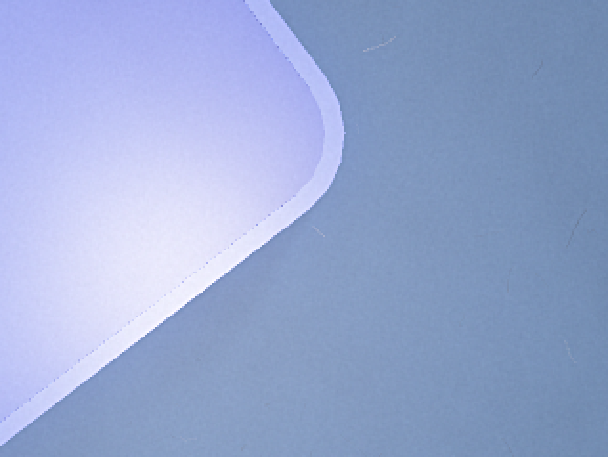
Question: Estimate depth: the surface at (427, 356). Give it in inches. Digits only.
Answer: 8.6

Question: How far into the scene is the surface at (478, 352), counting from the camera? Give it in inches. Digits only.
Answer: 8.6

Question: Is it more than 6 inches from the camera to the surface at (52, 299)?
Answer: yes

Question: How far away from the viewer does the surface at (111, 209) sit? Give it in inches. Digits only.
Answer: 8.5

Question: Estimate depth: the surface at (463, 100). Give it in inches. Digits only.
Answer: 8.5

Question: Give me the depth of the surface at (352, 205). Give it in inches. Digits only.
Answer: 8.6

